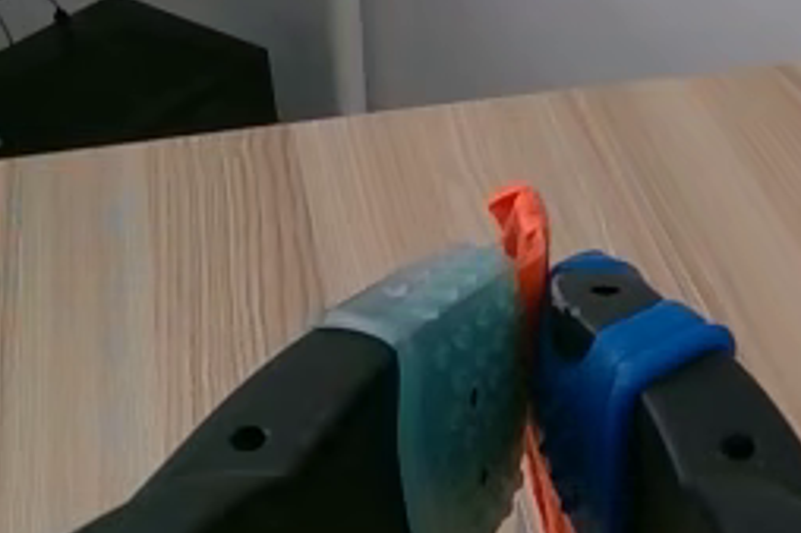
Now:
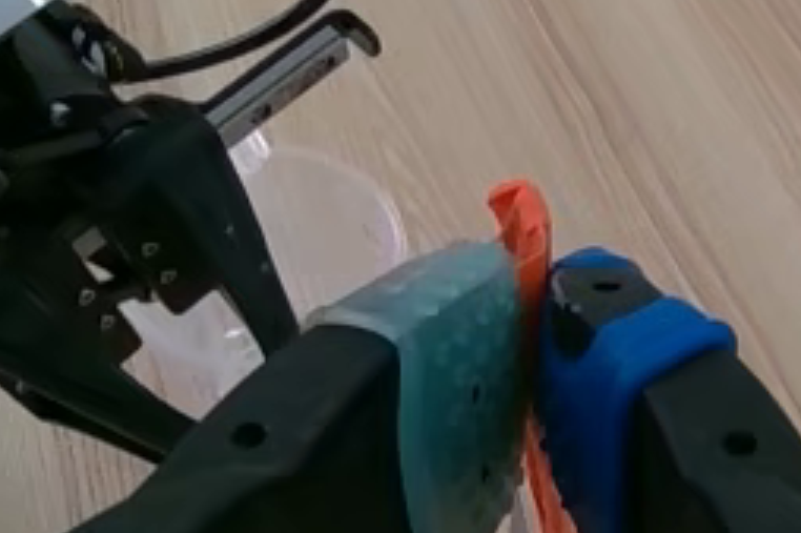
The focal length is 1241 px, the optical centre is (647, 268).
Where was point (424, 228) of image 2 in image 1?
out of view
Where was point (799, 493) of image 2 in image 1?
on the gripper
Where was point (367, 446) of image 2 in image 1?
on the gripper
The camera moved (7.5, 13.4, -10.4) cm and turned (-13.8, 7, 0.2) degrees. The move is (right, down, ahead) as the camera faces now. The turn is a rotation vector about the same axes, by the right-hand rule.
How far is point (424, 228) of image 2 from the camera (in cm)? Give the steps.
Match in image 1: out of view, so can't triangulate
Depth by eye ≈ 53.7 cm
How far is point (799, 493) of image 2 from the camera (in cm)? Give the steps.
Match in image 1: it moves with the camera, so can't triangulate
Depth by eye ≈ 8.5 cm
